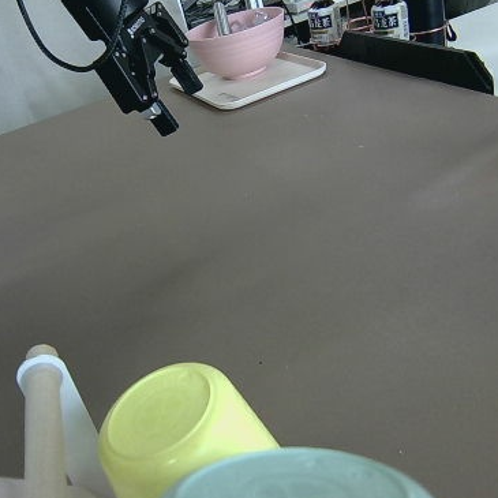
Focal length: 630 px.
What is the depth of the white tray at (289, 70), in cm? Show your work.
Actual size ≈ 24.7 cm
Edge pixels: (196, 96), (325, 63)
Size in pixels = √((325 - 196)² + (96 - 63)²) = 133 px
Depth = focal length × actual size / size in pixels = 630 × 24.7 / 133 = 117.0 cm
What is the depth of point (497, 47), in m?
1.34
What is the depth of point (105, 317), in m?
0.61
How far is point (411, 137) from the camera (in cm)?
80.1
